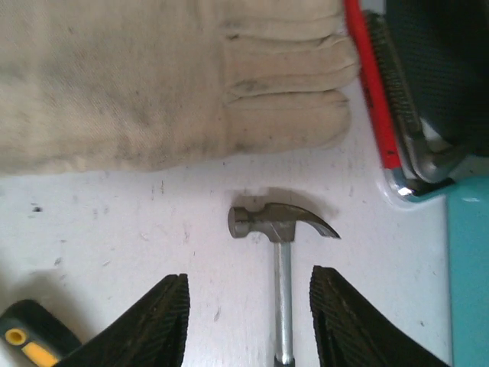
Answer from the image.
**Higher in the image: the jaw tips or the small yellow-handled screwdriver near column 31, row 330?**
the jaw tips

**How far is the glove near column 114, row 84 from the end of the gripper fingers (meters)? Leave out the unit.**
0.111

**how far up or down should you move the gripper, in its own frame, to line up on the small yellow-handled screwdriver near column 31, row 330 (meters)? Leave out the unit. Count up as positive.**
-0.043

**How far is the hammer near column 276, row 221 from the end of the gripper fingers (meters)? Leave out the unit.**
0.074

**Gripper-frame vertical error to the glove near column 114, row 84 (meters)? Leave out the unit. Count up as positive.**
0.051

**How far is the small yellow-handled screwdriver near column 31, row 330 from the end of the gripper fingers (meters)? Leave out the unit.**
0.103

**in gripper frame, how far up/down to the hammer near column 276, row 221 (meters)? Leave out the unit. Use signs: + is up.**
-0.022

